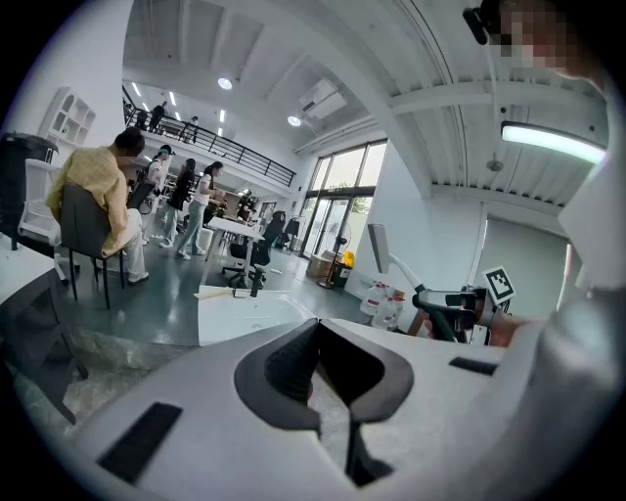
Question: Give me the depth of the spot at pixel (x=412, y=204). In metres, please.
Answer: About 2.63 metres.

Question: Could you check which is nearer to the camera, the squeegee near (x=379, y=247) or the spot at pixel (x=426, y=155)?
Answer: The squeegee near (x=379, y=247).

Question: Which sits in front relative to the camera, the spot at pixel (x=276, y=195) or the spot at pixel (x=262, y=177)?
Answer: The spot at pixel (x=262, y=177).

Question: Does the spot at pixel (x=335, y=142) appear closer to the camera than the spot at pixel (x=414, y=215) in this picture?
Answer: No.

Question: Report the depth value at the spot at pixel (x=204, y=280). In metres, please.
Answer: About 1.32 metres.

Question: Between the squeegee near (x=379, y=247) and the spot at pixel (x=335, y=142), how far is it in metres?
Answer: About 6.11 metres.

